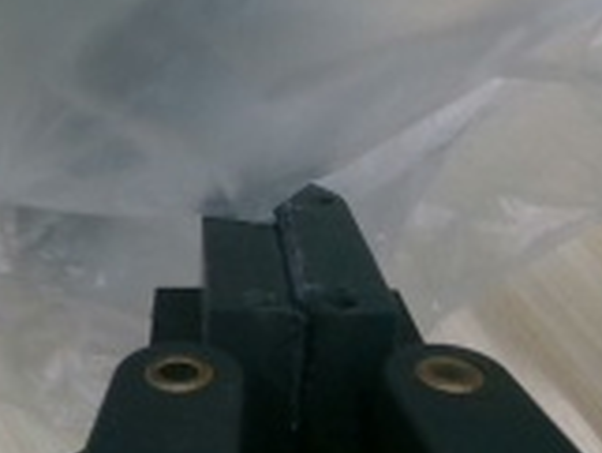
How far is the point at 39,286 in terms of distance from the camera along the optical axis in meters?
0.156

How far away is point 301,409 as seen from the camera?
8.3cm

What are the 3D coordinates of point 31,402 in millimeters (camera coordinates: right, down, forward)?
(-55, 36, 161)

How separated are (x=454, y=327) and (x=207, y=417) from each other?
4.80 inches

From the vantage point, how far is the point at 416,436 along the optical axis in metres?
0.068

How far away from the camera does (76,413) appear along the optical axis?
0.162 m

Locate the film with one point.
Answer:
(286,147)

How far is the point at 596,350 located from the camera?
0.611 ft

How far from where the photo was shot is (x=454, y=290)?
17.5 centimetres

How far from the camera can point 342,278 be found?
0.287ft

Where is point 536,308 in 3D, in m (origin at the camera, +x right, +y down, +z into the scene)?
(0.051, 0.018, 0.187)

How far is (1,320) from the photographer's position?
160 millimetres
